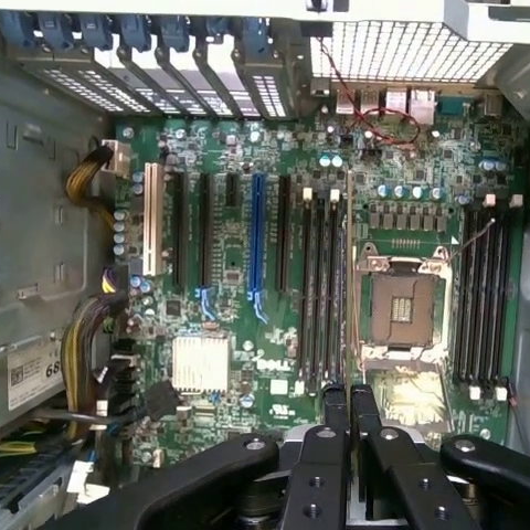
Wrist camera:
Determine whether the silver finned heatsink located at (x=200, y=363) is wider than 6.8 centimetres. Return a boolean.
false
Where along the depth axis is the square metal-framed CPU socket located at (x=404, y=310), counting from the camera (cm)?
Depth: 34.4 centimetres.
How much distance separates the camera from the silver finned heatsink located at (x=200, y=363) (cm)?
Looks like 34.2 centimetres.
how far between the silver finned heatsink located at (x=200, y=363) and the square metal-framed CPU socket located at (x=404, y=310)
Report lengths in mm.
Estimated: 167 millimetres.
